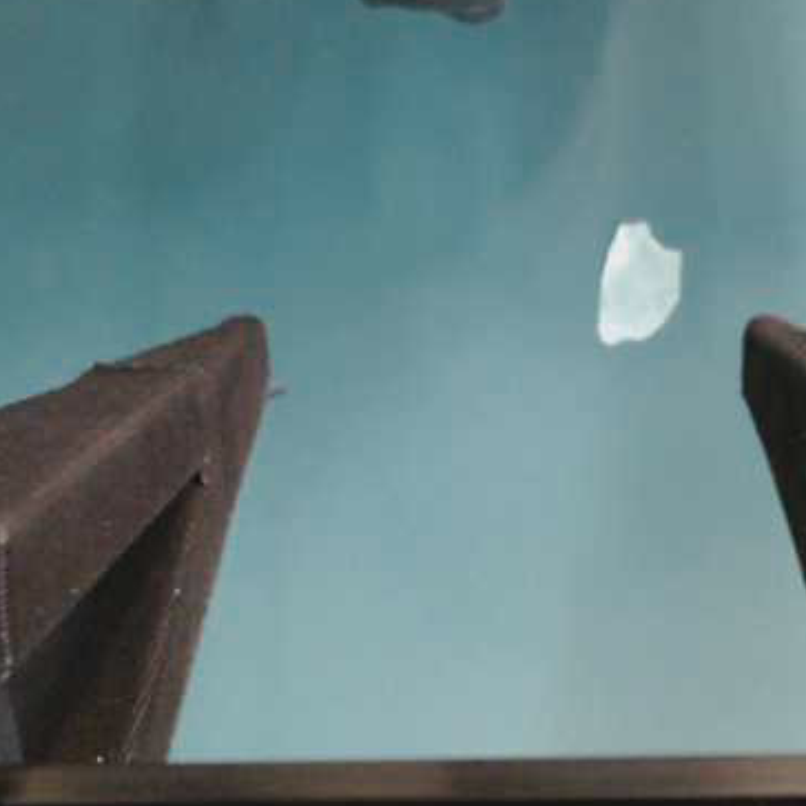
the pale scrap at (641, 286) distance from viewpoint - 8.3 inches
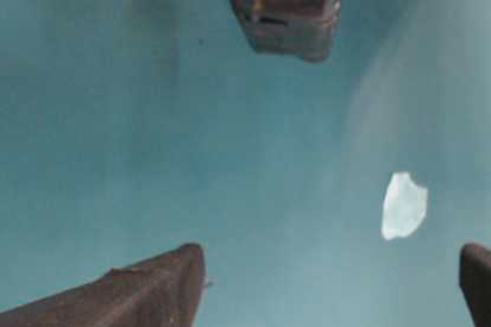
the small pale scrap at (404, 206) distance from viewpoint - 8.2 inches
